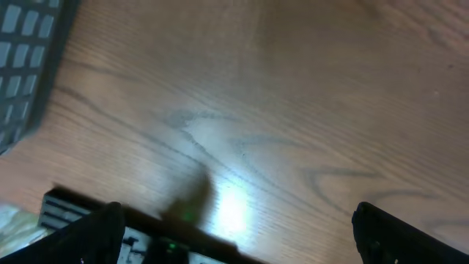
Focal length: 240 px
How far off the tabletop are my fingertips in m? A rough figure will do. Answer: 0.24
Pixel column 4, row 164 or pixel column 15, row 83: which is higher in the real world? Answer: pixel column 15, row 83
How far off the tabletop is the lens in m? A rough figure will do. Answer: 0.33
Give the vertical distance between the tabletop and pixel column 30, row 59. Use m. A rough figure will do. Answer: 0.05
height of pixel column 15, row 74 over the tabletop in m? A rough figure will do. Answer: 0.07
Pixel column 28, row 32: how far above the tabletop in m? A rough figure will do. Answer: 0.07
